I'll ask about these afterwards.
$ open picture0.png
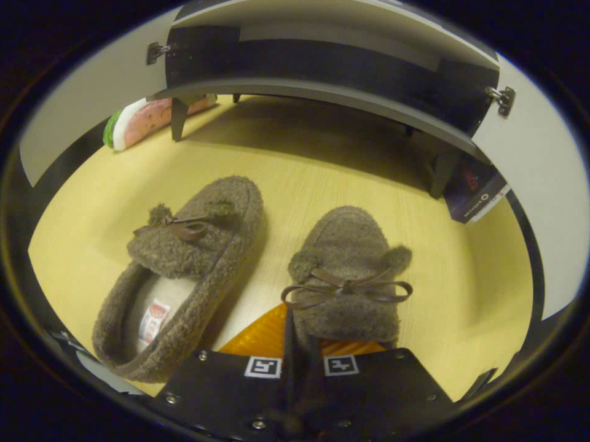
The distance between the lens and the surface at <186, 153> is 260mm.
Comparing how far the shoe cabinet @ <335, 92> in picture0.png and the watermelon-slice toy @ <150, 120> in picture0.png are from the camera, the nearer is the shoe cabinet.
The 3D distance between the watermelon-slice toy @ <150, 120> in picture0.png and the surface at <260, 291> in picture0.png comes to 419mm.
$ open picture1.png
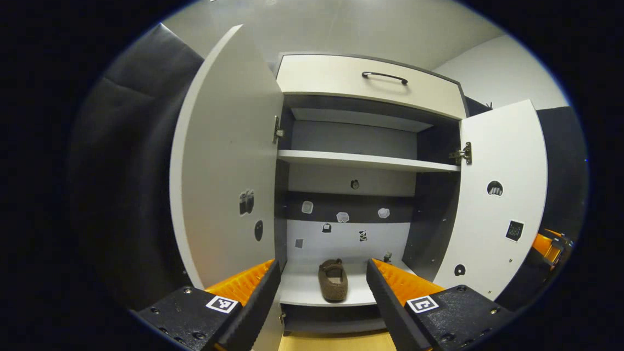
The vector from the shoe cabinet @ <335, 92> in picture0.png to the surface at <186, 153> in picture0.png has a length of 234mm.
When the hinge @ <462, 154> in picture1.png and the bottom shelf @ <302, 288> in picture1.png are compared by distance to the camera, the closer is the hinge.
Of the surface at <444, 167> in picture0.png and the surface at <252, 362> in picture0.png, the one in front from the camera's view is the surface at <252, 362> in picture0.png.
